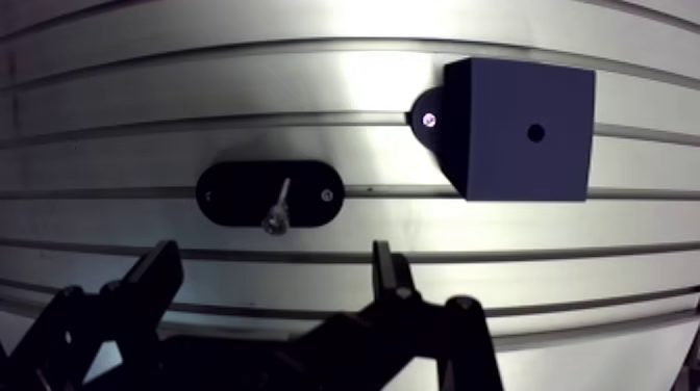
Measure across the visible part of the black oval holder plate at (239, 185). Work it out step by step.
Real span ≈ 10.3 cm
Edges: (196, 194), (344, 194)
Span in pixels = 344 − 196 = 148 px
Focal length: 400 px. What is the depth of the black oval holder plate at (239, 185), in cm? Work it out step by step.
Distance = focal length × real span ÷ span in pixels = 400 × 10.3 ÷ 148 = 27.8 cm
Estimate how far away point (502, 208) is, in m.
0.274
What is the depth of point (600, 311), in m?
0.297
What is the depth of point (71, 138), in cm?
27.3
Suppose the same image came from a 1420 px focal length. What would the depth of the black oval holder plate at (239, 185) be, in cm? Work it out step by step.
Distance = focal length × real span ÷ span in pixels = 1420 × 10.3 ÷ 148 = 98.8 cm
